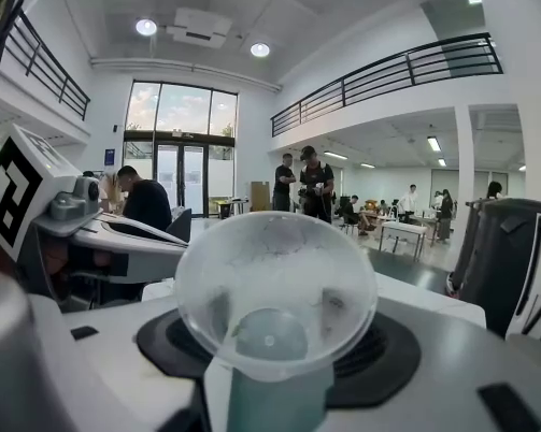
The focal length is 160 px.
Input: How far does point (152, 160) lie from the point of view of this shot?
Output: 4.20 meters
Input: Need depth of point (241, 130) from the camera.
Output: 5.13 meters
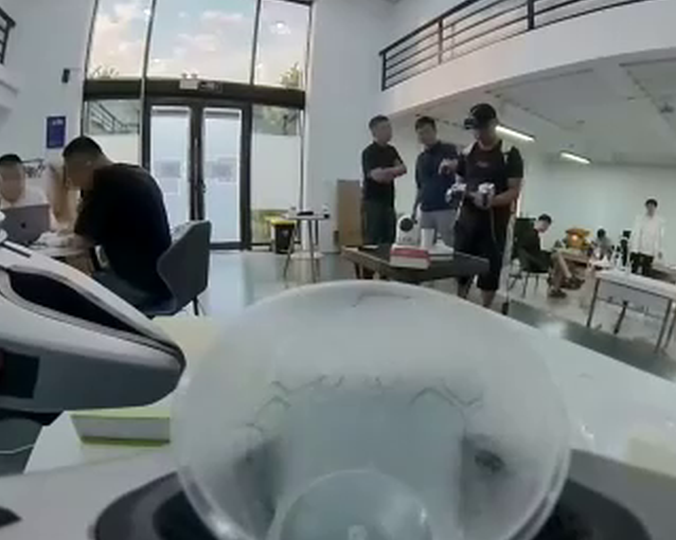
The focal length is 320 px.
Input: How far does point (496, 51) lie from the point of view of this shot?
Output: 2.94 meters
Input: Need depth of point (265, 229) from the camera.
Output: 5.59 meters
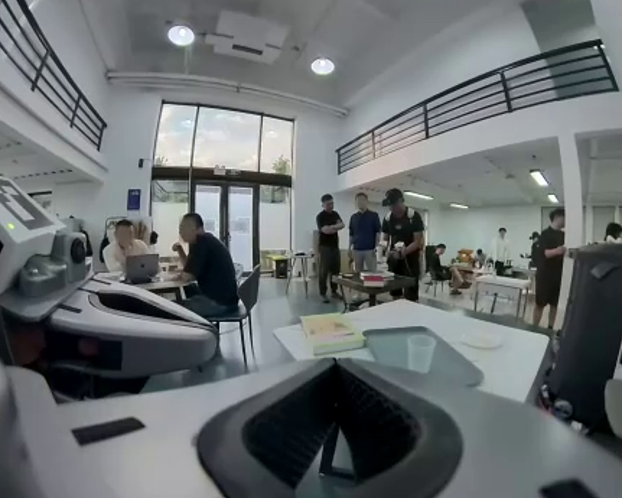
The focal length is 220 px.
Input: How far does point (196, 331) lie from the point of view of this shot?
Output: 0.13 meters
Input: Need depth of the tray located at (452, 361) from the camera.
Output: 0.46 meters
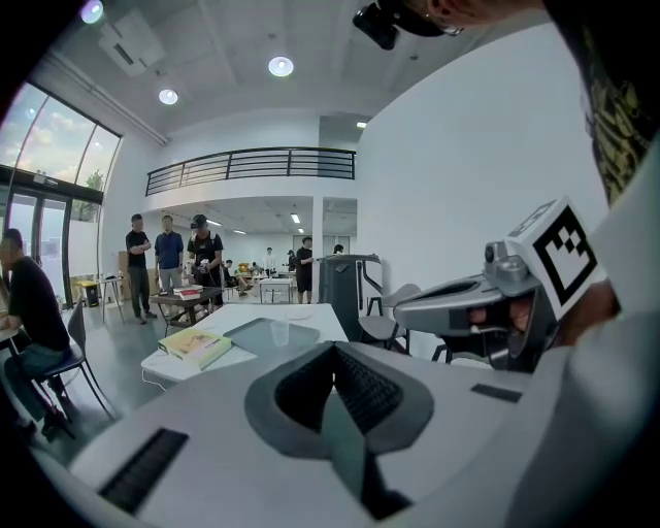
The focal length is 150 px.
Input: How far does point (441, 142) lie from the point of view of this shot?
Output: 0.95 meters
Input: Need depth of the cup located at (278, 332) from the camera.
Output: 0.49 meters
